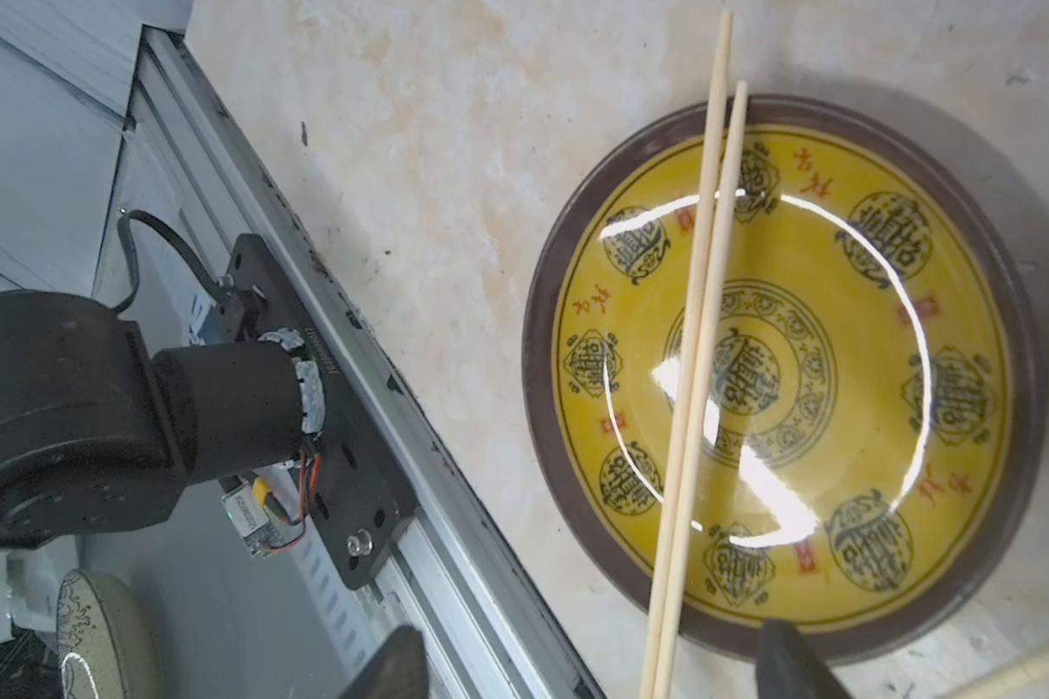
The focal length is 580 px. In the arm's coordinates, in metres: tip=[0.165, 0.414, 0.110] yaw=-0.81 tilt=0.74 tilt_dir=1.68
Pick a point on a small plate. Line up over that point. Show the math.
Small plate: pixel (872, 452)
Where the gripper would land: (789, 479)
Gap right in the image ≈ 0.023 m
Gap up in the image ≈ 0.011 m
Image right, in the arm's axes = (cos(yaw), sin(yaw)) = (cos(-0.81), sin(-0.81)) = (0.689, -0.724)
Image up, in the arm's axes = (-sin(yaw), cos(yaw)) = (0.724, 0.689)
Move = gap right * image right + gap up * image up = 0.023 * (0.689, -0.724) + 0.011 * (0.724, 0.689) = (0.024, -0.009) m
Goal = tip + move = (0.165, 0.414) + (0.024, -0.009) = (0.189, 0.405) m
Distance to move = sqrt(0.024^2 + (-0.009)^2) = 0.026 m
Lined up before the move (within 0.02 m)? 0.026 >= 0.02, so no
